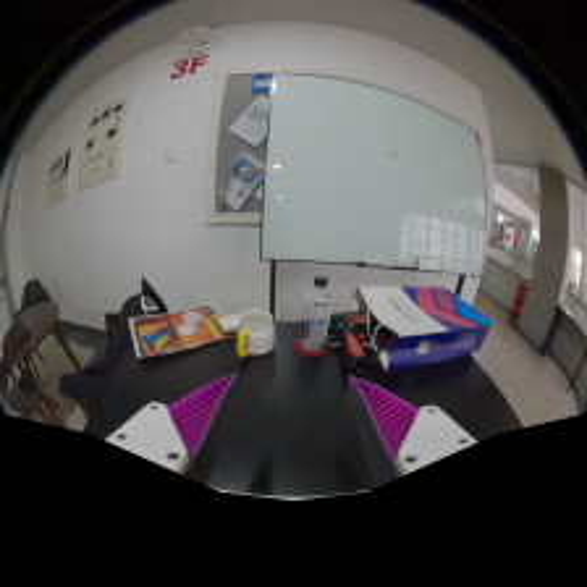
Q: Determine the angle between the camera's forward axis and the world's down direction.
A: 66 degrees
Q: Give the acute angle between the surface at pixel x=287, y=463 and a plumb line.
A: 90 degrees
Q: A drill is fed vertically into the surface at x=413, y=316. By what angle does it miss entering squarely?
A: 5 degrees
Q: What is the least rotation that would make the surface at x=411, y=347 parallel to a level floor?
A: 84 degrees
